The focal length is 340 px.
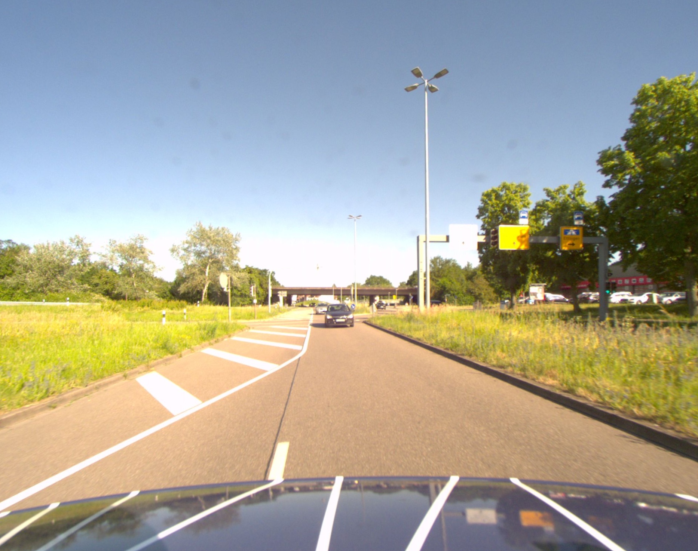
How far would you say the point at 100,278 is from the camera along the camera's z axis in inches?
2570

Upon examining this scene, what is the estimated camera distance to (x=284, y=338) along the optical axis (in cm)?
1554

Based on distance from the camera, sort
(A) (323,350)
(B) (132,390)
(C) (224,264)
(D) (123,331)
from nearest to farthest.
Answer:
1. (B) (132,390)
2. (A) (323,350)
3. (D) (123,331)
4. (C) (224,264)

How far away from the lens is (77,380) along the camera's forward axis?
6166 millimetres

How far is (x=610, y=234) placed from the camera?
26952 mm

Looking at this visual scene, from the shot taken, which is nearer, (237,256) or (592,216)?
(592,216)

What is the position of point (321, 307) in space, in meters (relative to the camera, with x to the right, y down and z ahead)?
(-3.54, 4.03, 41.89)

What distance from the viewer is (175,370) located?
28.0ft

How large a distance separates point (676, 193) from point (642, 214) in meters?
1.93

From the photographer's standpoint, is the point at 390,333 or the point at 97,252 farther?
the point at 97,252

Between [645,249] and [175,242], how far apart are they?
69.8m

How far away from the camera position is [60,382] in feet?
19.8

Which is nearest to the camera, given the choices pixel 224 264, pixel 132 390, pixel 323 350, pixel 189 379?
pixel 132 390

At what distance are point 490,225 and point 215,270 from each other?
46.0 metres

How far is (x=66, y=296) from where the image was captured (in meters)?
44.9

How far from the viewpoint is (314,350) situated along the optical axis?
37.7ft

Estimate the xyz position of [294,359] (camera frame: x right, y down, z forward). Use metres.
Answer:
(-1.63, 2.47, 9.72)

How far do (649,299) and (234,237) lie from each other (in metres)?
60.1

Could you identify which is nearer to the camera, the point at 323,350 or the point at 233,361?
the point at 233,361

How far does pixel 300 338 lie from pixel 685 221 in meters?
24.2

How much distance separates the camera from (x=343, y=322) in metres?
21.2

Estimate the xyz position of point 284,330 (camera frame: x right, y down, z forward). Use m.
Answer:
(-3.87, 3.32, 19.83)

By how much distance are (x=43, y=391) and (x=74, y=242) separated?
54717 millimetres
